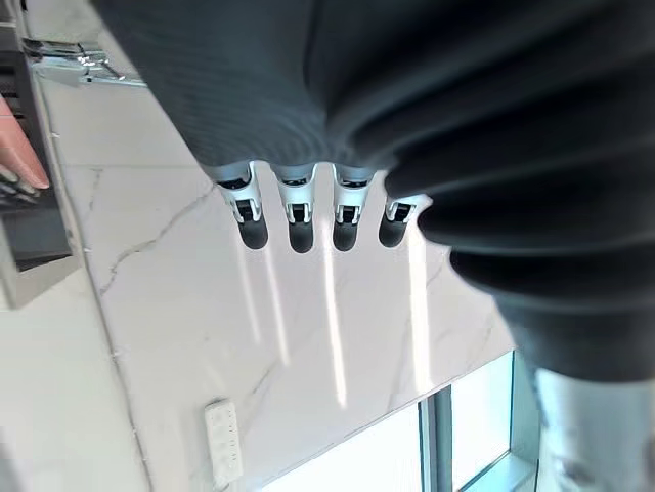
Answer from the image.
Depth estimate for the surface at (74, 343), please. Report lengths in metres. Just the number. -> 0.506
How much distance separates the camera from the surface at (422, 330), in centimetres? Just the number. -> 89.0
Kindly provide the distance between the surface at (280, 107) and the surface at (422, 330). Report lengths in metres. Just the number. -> 0.898
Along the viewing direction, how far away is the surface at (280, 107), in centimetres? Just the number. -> 7.3
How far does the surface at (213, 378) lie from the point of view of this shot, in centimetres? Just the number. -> 63.9
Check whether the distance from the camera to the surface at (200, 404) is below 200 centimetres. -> yep
